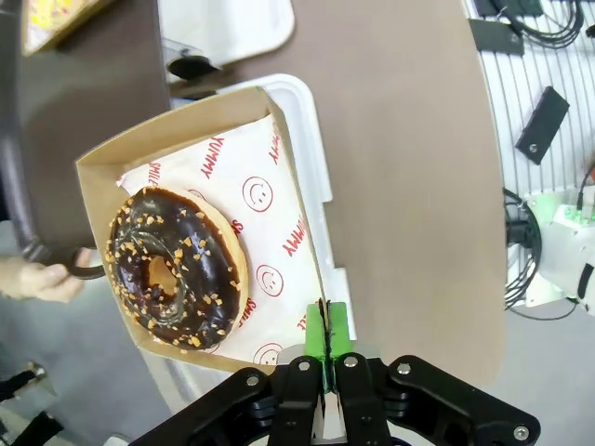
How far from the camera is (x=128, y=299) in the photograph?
17.8cm

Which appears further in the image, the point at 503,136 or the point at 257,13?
the point at 503,136

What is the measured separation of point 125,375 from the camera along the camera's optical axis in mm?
2043

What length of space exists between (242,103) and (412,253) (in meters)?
0.39

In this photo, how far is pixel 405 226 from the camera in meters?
0.47

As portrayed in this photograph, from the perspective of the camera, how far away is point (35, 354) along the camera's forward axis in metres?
2.34

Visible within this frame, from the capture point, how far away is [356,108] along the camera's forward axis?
0.43 meters

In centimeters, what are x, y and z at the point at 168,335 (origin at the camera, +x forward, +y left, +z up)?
(17.5, 7.2, -6.1)

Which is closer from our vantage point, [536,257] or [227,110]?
[227,110]

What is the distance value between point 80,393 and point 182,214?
3.22m

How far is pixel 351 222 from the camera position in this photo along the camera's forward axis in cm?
47.8

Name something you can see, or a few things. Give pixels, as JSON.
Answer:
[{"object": "chocolate donut", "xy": [172, 269]}]

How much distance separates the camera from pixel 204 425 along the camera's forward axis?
0.261 ft

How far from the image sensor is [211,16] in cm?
42.5

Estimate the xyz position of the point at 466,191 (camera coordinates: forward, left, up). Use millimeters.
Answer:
(434, -240, 51)

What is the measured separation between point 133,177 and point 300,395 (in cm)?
17.3

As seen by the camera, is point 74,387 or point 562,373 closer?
point 562,373

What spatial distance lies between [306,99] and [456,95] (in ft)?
0.68
